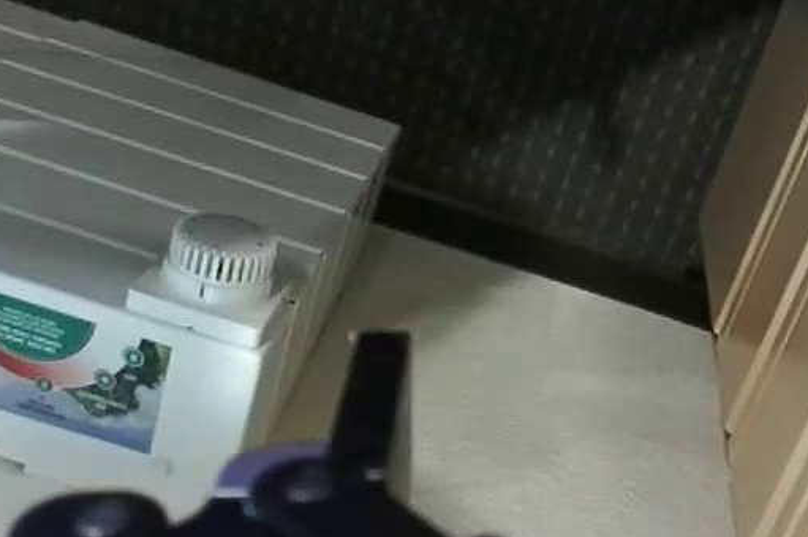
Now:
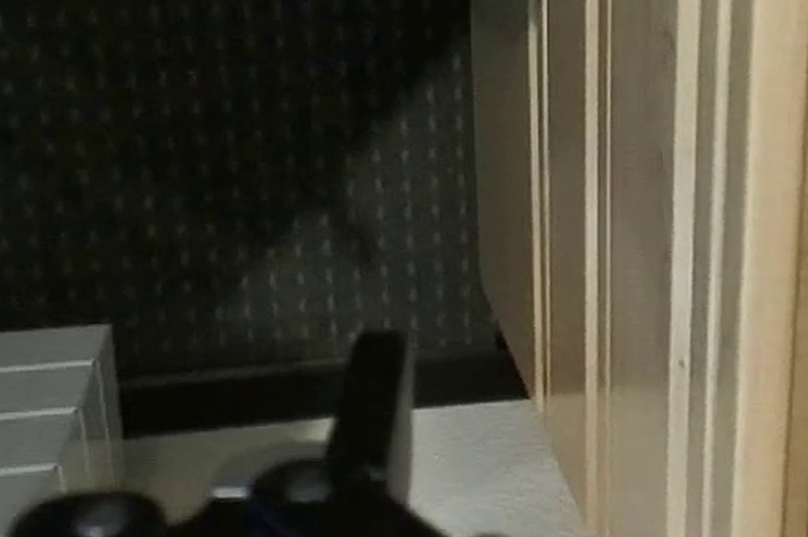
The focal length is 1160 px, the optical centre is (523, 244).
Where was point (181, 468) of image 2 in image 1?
[402, 261]
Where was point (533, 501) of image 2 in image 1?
[678, 402]
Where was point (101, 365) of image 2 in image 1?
[386, 155]
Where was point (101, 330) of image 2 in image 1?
[395, 129]
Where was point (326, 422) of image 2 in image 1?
[525, 275]
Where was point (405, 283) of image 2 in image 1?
[631, 191]
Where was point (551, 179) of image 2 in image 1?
out of view
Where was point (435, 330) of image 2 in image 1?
[639, 241]
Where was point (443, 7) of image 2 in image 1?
out of view
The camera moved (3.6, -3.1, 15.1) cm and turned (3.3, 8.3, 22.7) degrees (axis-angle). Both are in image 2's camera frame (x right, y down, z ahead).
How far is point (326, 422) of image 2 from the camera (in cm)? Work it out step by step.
Match in image 1: (525, 275)
Lens distortion: small
Without the rotation = (525, 275) rotated by (-3.3, -8.3, -22.7) degrees = (385, 371)
Disparity in x = 385 - 326 = 59 px
Pixels from centre = 385 - 523 = -138 px
Depth = (focal length * move right - pixels from centre * move ahead) / disparity = (1160 * 3.6 - (-138) * 15.1) / 59 = (4176 - (-2083.8)) / 59 = 6259.8 / 59 = 106.1 cm
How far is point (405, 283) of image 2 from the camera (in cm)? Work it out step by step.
Match in image 1: (631, 191)
Lens distortion: small
Without the rotation = (631, 191) rotated by (-3.3, -8.3, -22.7) degrees = (451, 252)
Disparity in x = 451 - 405 = 46 px
Pixels from centre = 451 - 523 = -72 px
Depth = (focal length * move right - pixels from centre * move ahead) / disparity = (1160 * 3.6 - (-72) * 15.1) / 46 = (4176 - (-1087.2)) / 46 = 5263.2 / 46 = 114.4 cm
